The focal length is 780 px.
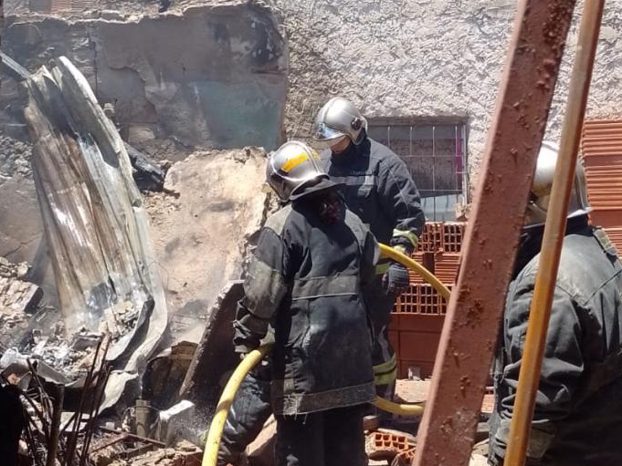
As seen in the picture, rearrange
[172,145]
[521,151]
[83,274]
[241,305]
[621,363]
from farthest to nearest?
[172,145] > [83,274] > [241,305] > [621,363] > [521,151]

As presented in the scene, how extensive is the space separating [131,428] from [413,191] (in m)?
2.72

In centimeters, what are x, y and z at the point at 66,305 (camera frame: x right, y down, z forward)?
(-247, 74, 772)

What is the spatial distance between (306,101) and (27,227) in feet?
11.4

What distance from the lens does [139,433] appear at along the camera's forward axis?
5.26 m

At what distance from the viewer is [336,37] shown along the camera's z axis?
9.24 metres

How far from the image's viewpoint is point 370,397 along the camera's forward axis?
4.23m

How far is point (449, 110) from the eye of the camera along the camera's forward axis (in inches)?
357

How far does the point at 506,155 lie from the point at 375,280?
362 centimetres

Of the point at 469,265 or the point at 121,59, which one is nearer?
the point at 469,265

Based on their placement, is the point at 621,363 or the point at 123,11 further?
the point at 123,11

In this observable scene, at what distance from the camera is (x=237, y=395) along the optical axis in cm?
455

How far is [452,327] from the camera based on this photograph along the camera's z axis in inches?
59.3

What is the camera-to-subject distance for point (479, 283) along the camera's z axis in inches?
58.9

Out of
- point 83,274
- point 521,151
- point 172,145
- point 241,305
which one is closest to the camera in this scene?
point 521,151

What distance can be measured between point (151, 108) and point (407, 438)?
5573 mm

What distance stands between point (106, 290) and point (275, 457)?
3.79m

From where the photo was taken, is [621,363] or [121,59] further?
[121,59]

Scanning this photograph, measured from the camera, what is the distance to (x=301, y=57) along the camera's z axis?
9204mm

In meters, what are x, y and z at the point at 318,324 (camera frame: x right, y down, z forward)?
(0.04, 0.48, 4.11)

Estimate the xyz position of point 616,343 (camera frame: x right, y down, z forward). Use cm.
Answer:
(109, 40, 284)

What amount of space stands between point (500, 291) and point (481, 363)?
143 mm

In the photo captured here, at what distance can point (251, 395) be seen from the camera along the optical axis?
4460 mm
